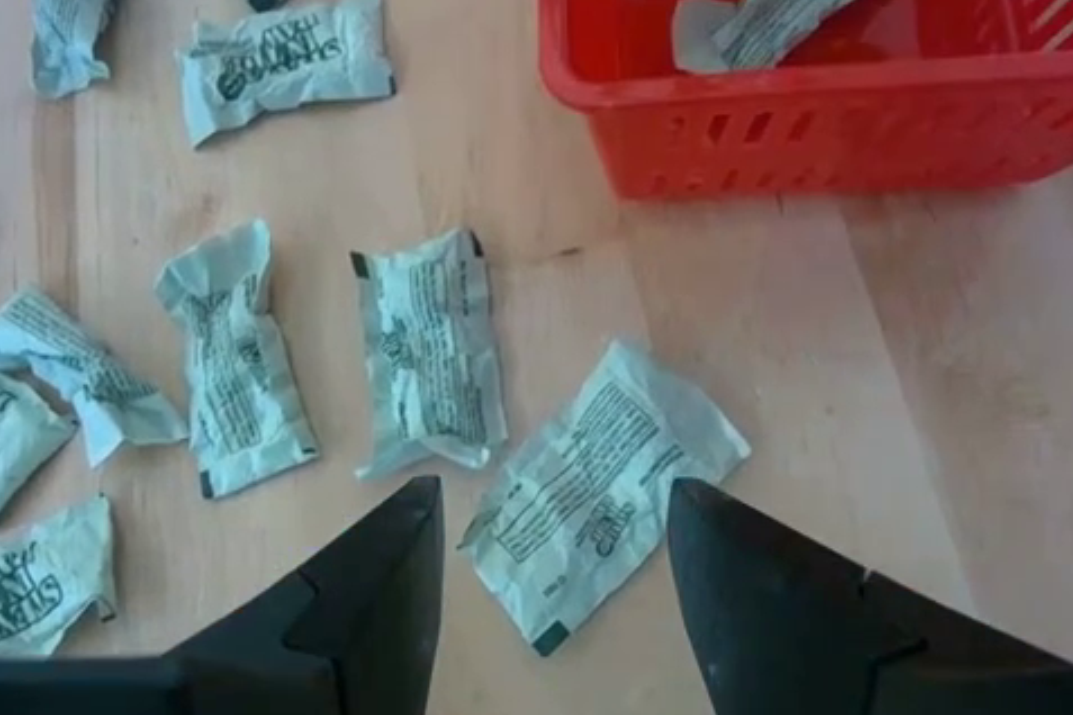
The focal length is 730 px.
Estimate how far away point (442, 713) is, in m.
0.14
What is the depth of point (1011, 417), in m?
0.14
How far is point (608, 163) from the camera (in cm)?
13.9
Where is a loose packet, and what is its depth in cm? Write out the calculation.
Pixel: (597, 486)
Edge pixels: (490, 592), (693, 385)
Apparent span = √((693 - 490)² + (592 - 385)²) = 290 px
True span ≈ 5.9 cm
Distance = focal length · true span / apparent span = 730 · 5.9 / 290 = 14.9 cm
